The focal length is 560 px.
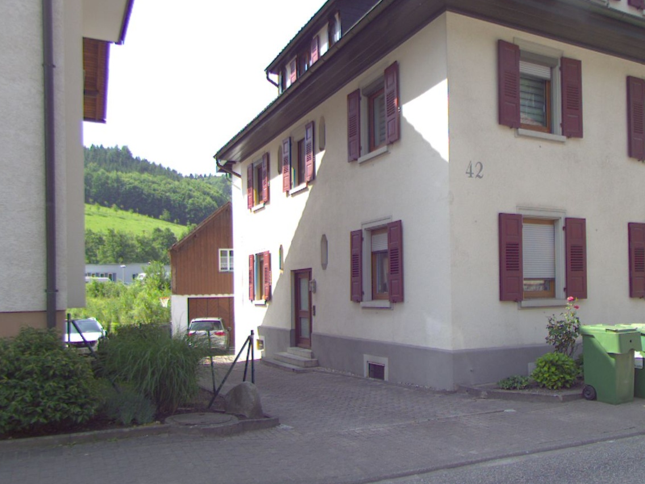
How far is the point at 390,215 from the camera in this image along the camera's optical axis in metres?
10.9

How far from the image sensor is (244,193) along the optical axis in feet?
63.7

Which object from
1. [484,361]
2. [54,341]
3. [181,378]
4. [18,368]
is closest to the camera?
[18,368]

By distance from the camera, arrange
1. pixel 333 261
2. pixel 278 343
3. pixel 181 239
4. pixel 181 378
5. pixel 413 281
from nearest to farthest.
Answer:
pixel 181 378, pixel 413 281, pixel 333 261, pixel 278 343, pixel 181 239

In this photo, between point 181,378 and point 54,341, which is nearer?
point 54,341

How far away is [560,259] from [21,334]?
8.85m

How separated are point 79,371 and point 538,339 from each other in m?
7.72

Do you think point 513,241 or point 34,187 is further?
point 513,241

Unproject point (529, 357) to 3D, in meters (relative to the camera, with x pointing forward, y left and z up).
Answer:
(9.81, -3.76, -2.01)

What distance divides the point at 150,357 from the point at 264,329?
10893 millimetres

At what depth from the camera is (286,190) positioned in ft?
51.6

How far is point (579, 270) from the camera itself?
34.3 feet

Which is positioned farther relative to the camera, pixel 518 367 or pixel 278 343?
pixel 278 343

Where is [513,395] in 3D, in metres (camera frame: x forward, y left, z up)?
(8.08, -2.87, -2.21)

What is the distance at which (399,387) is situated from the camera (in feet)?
31.6

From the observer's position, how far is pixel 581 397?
307 inches

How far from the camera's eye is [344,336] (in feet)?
41.1

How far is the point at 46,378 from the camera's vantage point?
18.7ft

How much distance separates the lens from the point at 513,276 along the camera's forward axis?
32.3ft

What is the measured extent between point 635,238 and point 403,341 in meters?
5.41

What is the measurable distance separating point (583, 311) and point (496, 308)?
2.22 meters

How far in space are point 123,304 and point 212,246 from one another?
30.8 metres

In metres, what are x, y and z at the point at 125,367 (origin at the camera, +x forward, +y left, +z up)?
(6.52, 2.26, -1.40)
